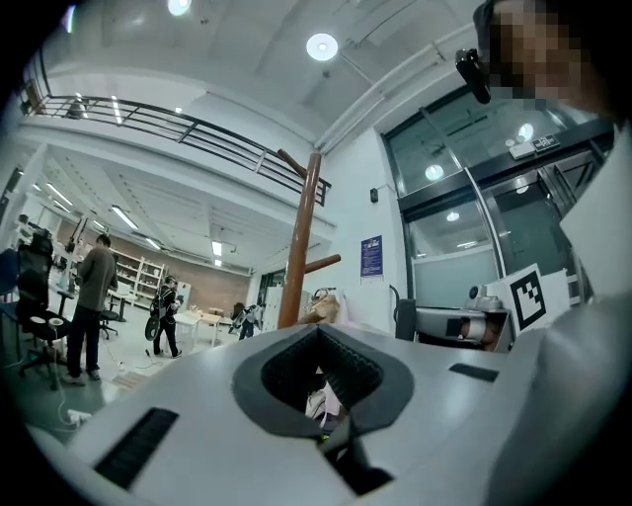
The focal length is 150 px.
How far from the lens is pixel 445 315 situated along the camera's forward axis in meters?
0.119

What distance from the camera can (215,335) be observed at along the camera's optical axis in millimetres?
3458

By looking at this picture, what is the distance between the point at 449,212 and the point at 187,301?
7.456 metres

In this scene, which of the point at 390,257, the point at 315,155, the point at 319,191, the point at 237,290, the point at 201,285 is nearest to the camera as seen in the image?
the point at 315,155

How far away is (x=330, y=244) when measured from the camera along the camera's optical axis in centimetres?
241.0

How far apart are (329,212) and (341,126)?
6.567 ft

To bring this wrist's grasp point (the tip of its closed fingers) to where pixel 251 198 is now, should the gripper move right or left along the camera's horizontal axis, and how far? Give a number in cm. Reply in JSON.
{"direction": "left", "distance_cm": 83.5}

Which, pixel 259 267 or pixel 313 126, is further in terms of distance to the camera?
pixel 259 267

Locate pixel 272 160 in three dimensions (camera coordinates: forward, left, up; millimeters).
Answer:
(2273, 764, 1582)

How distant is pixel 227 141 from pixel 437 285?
3444 mm

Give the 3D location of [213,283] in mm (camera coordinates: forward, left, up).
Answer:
(5334, 4196, -1259)

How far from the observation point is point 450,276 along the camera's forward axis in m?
1.197

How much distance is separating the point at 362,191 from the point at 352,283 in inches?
52.67

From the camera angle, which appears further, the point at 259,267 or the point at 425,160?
the point at 259,267

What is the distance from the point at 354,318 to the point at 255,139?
10.343ft

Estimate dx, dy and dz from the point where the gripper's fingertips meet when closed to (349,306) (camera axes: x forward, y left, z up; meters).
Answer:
(1.111, -0.271, -0.415)

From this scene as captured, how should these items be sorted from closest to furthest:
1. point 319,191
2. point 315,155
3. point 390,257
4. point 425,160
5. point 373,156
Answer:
point 315,155 < point 390,257 < point 425,160 < point 373,156 < point 319,191

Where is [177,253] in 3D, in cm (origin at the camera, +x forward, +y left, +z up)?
(457.3, 543.4, -4.2)

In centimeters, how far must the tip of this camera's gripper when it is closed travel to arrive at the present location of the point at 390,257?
154.6

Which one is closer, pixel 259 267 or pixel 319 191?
pixel 319 191

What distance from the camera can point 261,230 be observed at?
2.920 meters

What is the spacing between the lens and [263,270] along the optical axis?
549.5 centimetres

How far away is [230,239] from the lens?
3.461 meters

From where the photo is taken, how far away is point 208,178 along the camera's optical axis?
1.455 meters

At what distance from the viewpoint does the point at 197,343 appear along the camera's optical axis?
117.14 inches

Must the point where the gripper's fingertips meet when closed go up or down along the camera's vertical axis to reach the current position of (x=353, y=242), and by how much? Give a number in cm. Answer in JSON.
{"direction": "up", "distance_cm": 18.6}

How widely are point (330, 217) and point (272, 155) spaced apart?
1.524m
